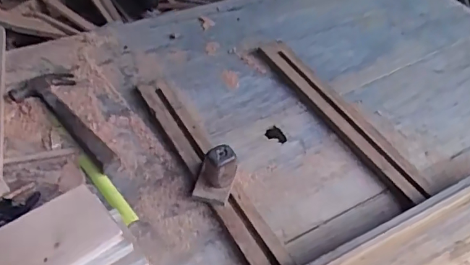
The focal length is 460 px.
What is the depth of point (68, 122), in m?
0.763
